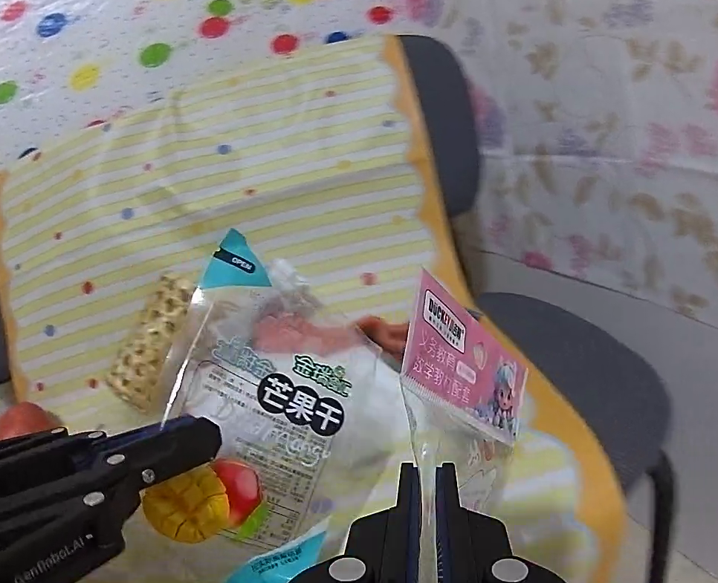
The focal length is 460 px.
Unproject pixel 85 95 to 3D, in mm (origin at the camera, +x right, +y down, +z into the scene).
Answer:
(-449, -333, 602)

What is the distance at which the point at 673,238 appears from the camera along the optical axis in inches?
17.52

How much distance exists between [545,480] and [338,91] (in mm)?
480

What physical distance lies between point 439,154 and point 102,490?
1.626 ft

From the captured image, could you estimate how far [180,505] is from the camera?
0.533 feet

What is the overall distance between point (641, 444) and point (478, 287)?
662 mm

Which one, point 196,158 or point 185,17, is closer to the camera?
point 196,158

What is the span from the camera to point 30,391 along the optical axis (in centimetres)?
47.4

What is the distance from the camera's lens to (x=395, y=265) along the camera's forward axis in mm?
524

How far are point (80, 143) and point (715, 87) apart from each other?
718mm

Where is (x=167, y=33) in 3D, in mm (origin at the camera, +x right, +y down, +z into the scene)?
(-328, -438, 629)

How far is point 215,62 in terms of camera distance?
67.6 cm

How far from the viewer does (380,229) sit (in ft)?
1.73

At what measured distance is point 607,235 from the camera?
547 millimetres

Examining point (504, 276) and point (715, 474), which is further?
point (504, 276)

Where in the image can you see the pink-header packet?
[464, 358]

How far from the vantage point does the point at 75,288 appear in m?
0.48

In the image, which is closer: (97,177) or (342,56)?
(97,177)
